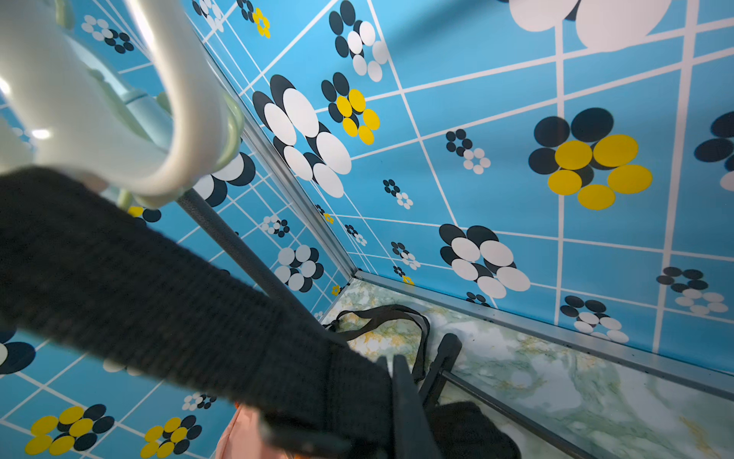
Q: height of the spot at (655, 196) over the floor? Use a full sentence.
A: Measured up from the floor, the spot at (655, 196) is at 234 millimeters.
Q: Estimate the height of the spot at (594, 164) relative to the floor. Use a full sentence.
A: The spot at (594, 164) is 275 millimeters above the floor.
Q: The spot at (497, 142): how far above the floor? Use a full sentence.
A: Measured up from the floor, the spot at (497, 142) is at 317 millimeters.
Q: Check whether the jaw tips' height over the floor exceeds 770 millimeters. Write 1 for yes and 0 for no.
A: 0
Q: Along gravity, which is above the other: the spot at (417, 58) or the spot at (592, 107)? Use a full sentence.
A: The one that's higher is the spot at (417, 58).
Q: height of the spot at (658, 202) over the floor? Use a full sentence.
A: Relative to the floor, the height of the spot at (658, 202) is 228 millimeters.
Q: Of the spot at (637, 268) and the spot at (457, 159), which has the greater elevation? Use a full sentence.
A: The one that's higher is the spot at (457, 159).
